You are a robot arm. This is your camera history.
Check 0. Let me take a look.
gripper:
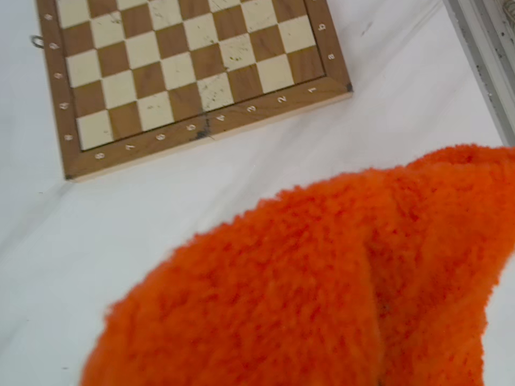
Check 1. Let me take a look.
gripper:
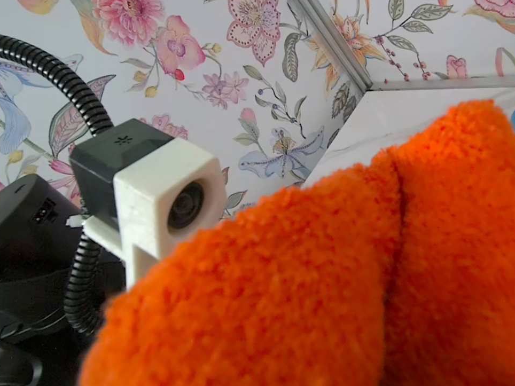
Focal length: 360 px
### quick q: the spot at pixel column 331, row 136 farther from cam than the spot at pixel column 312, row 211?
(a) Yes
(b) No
a

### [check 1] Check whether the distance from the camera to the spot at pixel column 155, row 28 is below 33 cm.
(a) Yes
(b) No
b

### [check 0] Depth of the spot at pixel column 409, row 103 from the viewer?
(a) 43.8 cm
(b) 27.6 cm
b

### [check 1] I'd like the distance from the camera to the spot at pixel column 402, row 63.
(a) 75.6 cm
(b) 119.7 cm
a

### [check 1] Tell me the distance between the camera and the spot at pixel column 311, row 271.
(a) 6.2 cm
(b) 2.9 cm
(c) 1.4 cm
a

